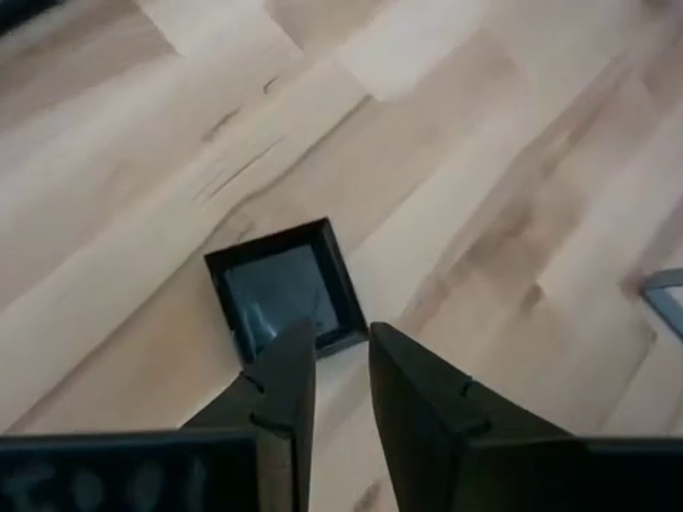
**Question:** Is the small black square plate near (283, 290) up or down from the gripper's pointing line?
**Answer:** down

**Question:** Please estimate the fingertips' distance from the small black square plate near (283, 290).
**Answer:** roughly 4.6 inches

